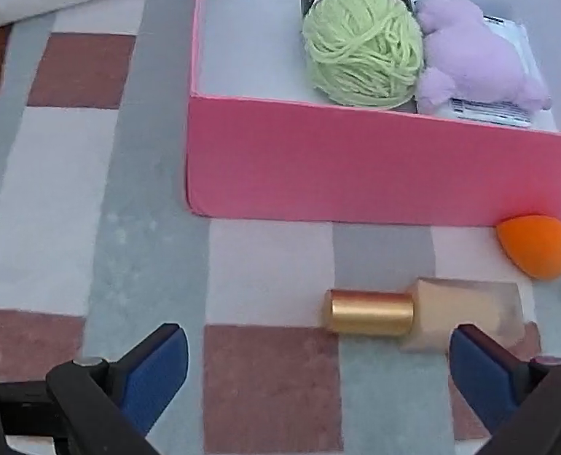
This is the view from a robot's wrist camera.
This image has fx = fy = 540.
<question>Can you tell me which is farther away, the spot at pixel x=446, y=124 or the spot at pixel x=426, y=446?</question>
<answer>spot at pixel x=426, y=446</answer>
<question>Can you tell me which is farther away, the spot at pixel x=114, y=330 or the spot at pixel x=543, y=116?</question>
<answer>spot at pixel x=543, y=116</answer>
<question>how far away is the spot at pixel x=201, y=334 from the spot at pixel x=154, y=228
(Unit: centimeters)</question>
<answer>6.6</answer>
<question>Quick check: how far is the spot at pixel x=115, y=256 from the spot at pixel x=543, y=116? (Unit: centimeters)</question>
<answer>32.5</answer>
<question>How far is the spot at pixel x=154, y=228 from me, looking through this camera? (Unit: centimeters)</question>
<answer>29.9</answer>
